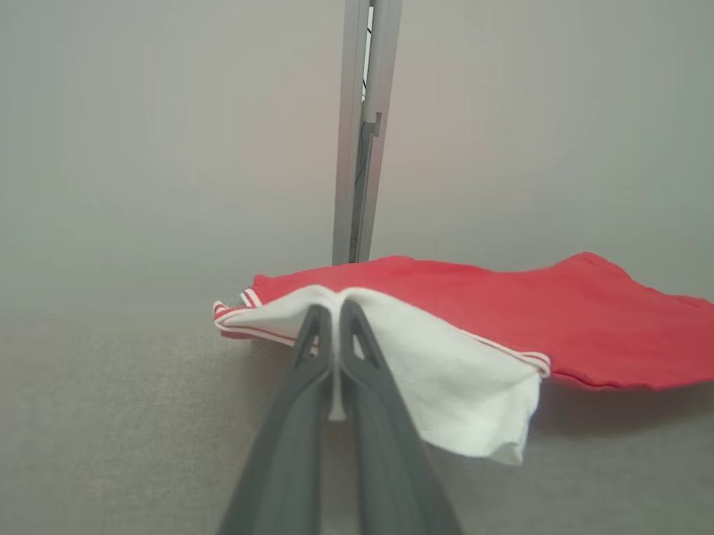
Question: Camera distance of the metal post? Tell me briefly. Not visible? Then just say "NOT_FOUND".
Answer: About 58.3 cm from the camera.

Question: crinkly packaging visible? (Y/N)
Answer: N

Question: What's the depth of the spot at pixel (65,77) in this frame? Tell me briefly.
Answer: Estimated at 45.7 cm.

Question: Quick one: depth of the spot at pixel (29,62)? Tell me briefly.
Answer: 44.0 cm from the camera.

